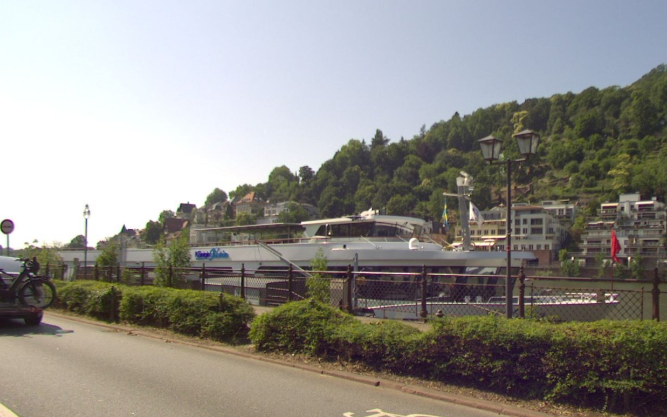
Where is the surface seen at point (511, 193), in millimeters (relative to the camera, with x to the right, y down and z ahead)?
(3418, -278, 9997)

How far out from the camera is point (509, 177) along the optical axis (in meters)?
9.99

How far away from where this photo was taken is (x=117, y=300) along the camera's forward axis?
14.3 metres

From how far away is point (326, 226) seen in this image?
1268 inches

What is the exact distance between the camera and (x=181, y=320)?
37.2 ft

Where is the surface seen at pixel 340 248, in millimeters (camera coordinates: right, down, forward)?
(402, 2038, 27874)

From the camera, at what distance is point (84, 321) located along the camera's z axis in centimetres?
1460

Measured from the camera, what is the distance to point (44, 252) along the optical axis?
112 ft

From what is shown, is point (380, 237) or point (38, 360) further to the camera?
point (380, 237)

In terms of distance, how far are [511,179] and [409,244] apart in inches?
731

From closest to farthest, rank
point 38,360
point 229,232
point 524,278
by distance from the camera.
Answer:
1. point 38,360
2. point 524,278
3. point 229,232

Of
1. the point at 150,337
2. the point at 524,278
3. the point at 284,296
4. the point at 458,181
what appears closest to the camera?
the point at 524,278

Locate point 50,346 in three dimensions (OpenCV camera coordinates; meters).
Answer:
(-4.97, 2.40, 10.08)

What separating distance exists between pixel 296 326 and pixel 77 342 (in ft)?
16.0

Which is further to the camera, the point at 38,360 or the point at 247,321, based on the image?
the point at 247,321

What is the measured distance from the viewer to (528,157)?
9.81 meters

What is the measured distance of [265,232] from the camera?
4150 centimetres

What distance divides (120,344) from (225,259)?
24.2 m

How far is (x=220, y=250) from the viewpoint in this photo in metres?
35.1

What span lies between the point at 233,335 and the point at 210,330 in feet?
1.78

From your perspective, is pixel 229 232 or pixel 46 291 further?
pixel 229 232

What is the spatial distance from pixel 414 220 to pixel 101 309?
19.2 metres

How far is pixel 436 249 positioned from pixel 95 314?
19.1 m
